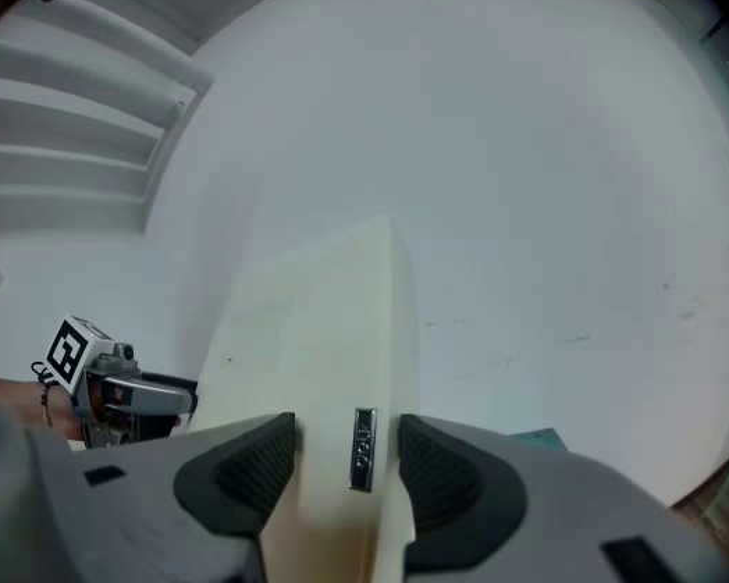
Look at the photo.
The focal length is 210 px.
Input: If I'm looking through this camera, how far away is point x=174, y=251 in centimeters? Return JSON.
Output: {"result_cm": 54.7}
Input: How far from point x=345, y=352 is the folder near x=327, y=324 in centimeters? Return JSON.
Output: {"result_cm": 2.2}
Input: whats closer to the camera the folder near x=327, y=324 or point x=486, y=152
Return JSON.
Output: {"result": "folder near x=327, y=324"}
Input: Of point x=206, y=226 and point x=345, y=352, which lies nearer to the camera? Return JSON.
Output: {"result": "point x=345, y=352"}
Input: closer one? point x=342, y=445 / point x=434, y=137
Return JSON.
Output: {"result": "point x=342, y=445"}
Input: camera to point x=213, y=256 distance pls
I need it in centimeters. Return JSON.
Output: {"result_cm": 49.2}
